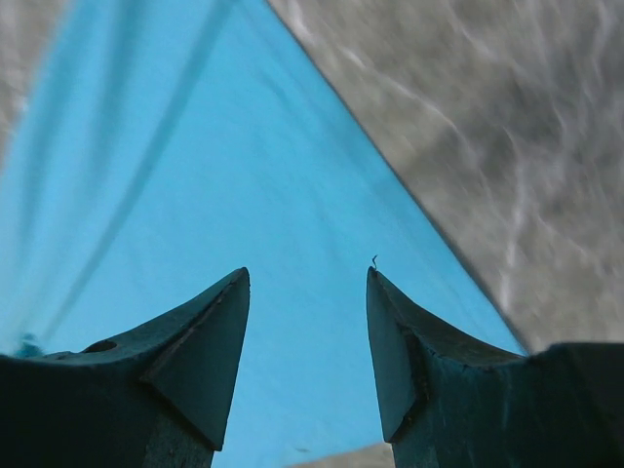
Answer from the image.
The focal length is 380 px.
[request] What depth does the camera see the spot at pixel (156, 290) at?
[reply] approximately 28.6 cm
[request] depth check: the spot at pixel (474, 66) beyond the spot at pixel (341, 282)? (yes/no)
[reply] no
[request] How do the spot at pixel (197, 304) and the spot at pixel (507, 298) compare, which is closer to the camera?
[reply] the spot at pixel (197, 304)
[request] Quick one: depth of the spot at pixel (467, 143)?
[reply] approximately 18.1 cm
